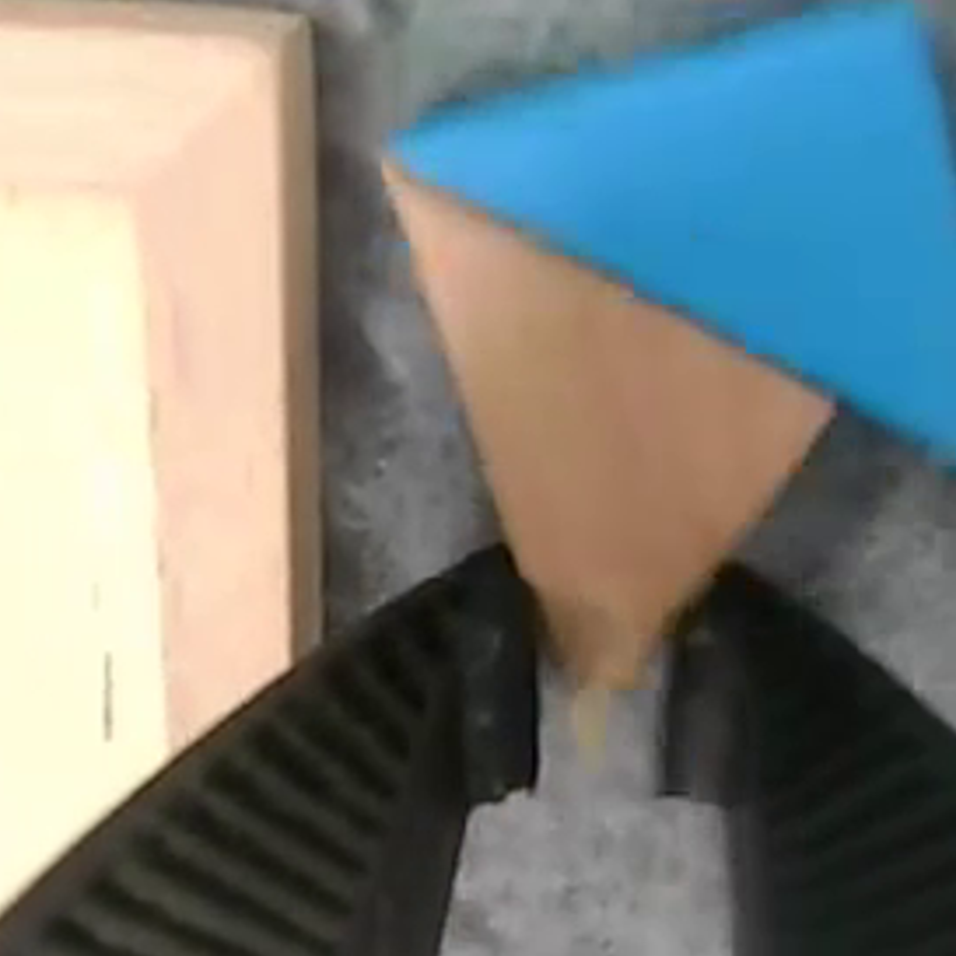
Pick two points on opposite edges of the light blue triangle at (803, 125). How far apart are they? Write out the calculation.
True size ≈ 2.3 cm
Endpoints: (701, 320), (869, 1)
Size in the image = √((869 − 701)² + (320 − 1)²) = 361 px
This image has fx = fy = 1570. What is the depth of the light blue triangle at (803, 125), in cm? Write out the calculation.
Depth = focal length × true size ÷ size in the image = 1570 × 2.3 ÷ 361 = 10.0 cm
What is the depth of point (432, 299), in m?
0.107
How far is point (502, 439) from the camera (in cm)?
10.9
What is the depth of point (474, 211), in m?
0.103
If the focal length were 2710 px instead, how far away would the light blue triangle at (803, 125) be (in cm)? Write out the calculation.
Depth = focal length × true size ÷ size in the image = 2710 × 2.3 ÷ 361 = 17.3 cm
